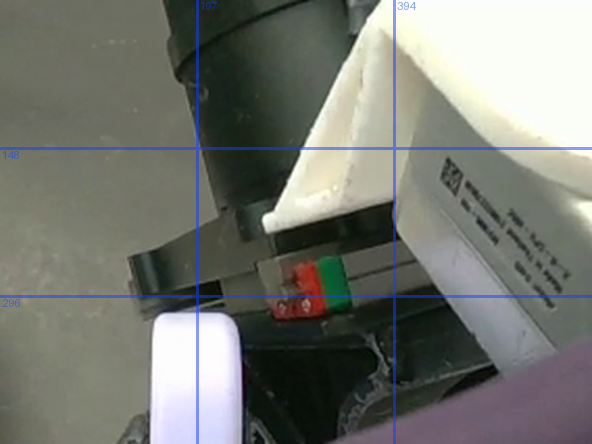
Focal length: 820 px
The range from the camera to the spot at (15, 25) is 50.2 cm.
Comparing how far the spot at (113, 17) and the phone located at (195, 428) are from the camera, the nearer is the phone located at (195, 428).
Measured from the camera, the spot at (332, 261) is 11.8 cm away.
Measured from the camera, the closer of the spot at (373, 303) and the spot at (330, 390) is the spot at (373, 303).
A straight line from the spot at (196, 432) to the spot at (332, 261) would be 3.2 cm long.
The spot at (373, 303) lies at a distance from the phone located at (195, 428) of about 3.2 cm.
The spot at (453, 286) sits 9.2 cm from the camera.
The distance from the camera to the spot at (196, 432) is 10.2 cm.
